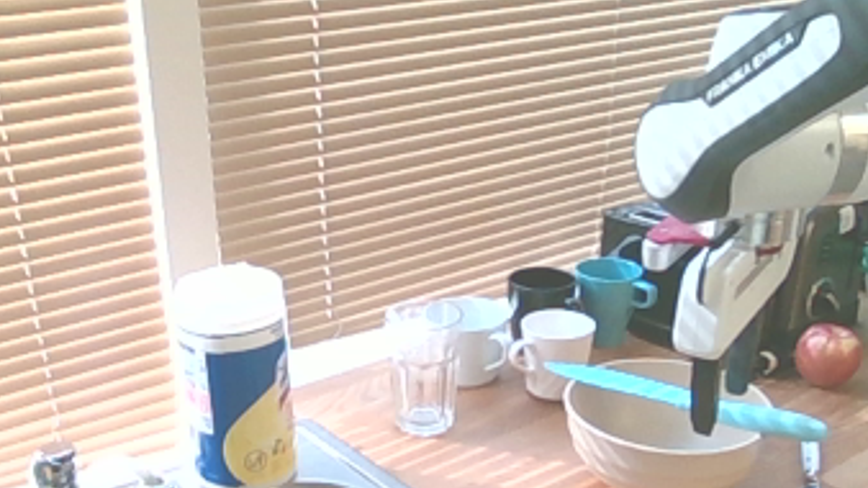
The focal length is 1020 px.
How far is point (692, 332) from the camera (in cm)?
79.1
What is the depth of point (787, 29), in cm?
56.7
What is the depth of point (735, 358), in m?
0.925
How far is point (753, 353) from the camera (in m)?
0.915
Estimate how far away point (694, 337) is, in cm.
79.1
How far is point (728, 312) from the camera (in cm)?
79.4
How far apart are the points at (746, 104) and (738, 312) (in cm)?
25.7
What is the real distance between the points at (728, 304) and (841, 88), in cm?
27.3
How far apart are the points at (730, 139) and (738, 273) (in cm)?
19.8
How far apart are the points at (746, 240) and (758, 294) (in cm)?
7.8
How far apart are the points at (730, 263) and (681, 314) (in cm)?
5.2
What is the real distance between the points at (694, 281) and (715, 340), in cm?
5.2
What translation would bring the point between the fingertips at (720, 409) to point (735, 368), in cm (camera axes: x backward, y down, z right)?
-1.8, -3.6, 2.2
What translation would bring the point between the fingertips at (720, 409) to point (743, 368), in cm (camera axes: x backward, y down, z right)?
-1.3, -3.7, 2.7
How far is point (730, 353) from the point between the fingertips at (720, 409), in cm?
5.5
